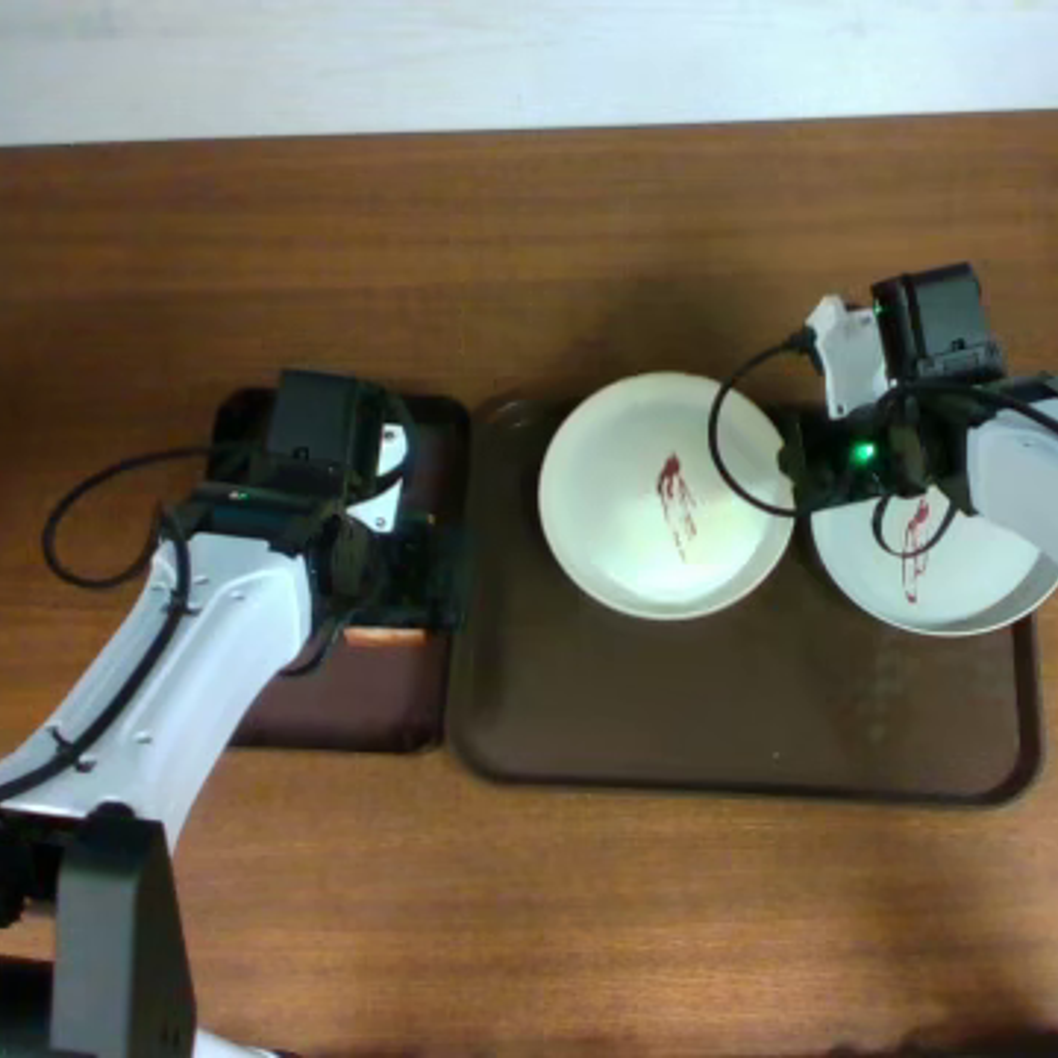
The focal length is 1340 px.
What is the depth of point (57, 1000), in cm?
43.8
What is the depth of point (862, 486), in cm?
85.9
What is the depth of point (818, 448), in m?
0.857
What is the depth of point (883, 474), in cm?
83.1
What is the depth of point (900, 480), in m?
0.823
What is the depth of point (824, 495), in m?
0.858
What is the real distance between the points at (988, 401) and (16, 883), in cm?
50.2
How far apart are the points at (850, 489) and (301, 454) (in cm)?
36.0
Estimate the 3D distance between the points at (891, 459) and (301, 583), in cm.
38.6
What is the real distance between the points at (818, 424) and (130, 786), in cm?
51.2
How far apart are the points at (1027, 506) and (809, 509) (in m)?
0.223
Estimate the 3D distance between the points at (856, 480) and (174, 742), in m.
0.486
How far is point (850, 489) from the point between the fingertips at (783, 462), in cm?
10.3
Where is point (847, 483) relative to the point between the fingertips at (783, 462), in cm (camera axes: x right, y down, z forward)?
3.1, 1.8, -9.6
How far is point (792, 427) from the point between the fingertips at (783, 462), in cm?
10.7
